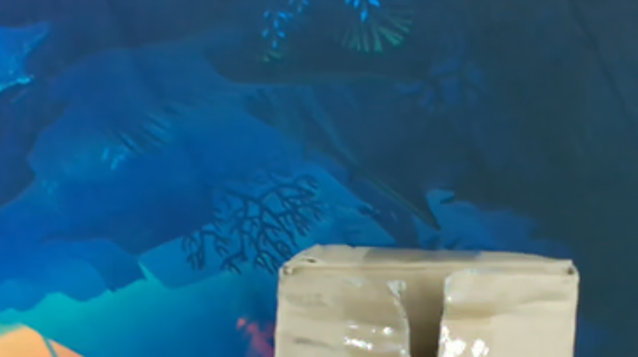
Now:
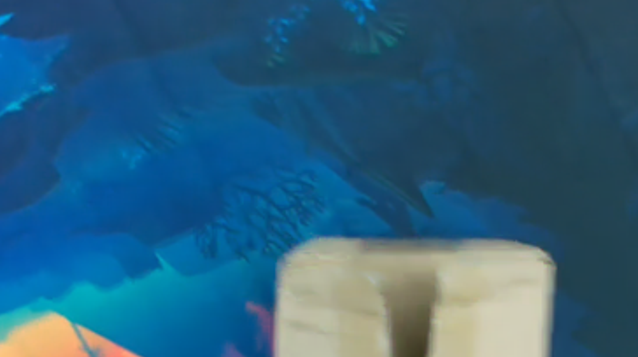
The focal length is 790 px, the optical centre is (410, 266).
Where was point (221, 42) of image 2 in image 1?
[215, 36]
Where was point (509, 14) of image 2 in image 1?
[525, 14]
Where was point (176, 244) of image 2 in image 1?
[161, 252]
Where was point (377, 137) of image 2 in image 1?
[382, 141]
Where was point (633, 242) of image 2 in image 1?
out of view
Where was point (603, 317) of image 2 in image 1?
[621, 341]
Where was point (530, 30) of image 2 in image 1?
[547, 31]
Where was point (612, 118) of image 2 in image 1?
[633, 127]
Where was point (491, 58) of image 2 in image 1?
[506, 60]
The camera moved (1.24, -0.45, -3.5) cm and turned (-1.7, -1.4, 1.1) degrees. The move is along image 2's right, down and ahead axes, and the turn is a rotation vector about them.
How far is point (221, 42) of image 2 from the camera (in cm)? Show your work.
In image 1: (215, 36)
Lens distortion: small
Corrected for the turn = (215, 36) rotated by (1.7, 1.4, -1.1) degrees = (229, 15)
Shift in y = 15 - 42 = -27 px
Pixels from centre = 15 - 266 = -251 px
Depth = (focal length * move down - pixels from centre * move ahead) / shift = (790 * (-0.45) - (-251) * (-3.5)) / (-27) = (-355.5 - 878.5) / (-27) = -1234 / (-27) = 45.7 cm
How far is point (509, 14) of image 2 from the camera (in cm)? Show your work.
In image 1: (525, 14)
Lens distortion: small
Corrected for the turn = (525, 14) rotated by (1.7, 1.4, -1.1) degrees = (541, -15)
Shift in x = 541 - 509 = 32 px
Pixels from centre = 541 - 410 = 131 px
Depth = (focal length * move right - pixels from centre * move ahead) / shift = (790 * 1.24 - 131 * (-3.5)) / 32 = (979.6 - (-458.5)) / 32 = 1438.1 / 32 = 44.9 cm
